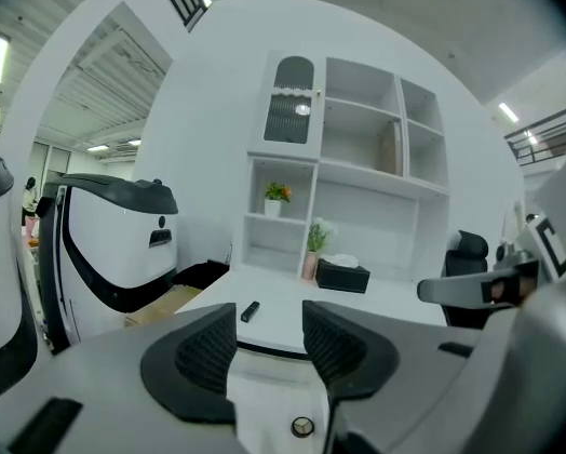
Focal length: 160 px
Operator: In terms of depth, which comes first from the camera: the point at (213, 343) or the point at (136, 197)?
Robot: point at (213, 343)
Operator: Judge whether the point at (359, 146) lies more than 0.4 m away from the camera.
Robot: Yes
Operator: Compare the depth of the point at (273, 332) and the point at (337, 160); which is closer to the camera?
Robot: point at (273, 332)
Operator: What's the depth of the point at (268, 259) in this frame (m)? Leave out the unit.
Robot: 0.880
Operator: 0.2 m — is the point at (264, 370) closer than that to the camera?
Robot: No
